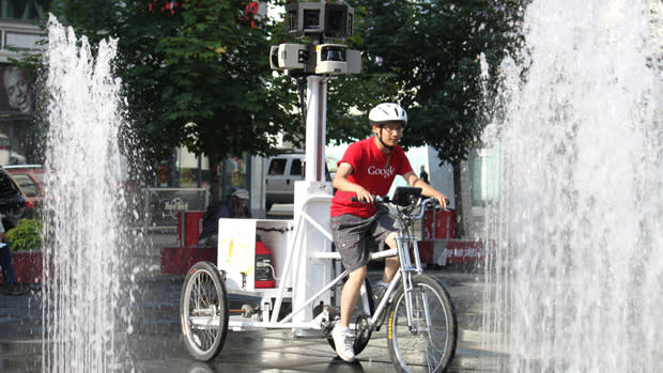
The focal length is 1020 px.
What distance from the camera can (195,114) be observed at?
17.7m

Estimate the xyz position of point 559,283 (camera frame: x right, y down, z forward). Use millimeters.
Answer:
(2121, 904, 9430)

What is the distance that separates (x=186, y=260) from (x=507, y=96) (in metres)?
10.3

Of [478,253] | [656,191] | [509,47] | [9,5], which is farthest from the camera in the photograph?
[9,5]

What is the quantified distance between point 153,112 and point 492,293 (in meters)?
7.72

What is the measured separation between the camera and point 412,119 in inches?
892

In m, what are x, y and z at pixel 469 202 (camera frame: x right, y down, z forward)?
(4.58, 0.53, 33.59)

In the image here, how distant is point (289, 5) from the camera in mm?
9758

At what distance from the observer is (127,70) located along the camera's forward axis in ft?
58.9

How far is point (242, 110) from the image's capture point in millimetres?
18484

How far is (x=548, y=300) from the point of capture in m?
9.61

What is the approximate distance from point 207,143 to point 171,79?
2.03 meters

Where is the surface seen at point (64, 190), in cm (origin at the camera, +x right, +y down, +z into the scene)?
(-286, 5, 1089)

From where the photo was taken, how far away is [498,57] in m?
22.8

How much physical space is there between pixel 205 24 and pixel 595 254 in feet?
35.4

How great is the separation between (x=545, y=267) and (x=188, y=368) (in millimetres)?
4993

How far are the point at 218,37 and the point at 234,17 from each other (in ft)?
3.17

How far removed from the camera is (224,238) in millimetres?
8094

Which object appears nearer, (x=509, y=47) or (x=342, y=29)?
(x=342, y=29)

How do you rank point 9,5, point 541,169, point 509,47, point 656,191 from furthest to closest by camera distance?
1. point 9,5
2. point 509,47
3. point 541,169
4. point 656,191

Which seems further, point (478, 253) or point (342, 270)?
point (478, 253)

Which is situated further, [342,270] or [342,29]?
[342,29]

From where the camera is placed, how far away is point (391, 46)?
2234cm
